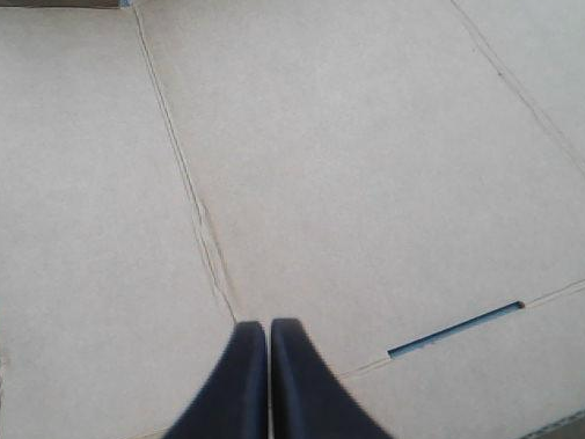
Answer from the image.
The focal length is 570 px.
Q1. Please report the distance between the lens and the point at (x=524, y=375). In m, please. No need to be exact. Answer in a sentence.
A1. The camera is separated from the point at (x=524, y=375) by 0.23 m.

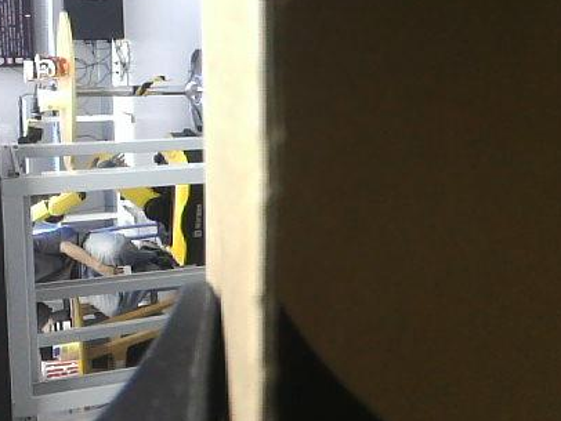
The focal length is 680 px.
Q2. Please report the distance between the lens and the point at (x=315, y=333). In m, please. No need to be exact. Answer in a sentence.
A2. The camera is separated from the point at (x=315, y=333) by 0.09 m.

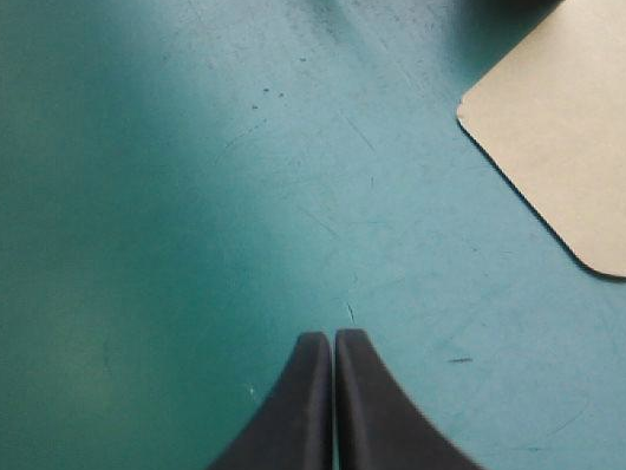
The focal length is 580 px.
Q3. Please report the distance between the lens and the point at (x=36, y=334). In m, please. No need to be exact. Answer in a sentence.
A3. The camera is separated from the point at (x=36, y=334) by 0.26 m.

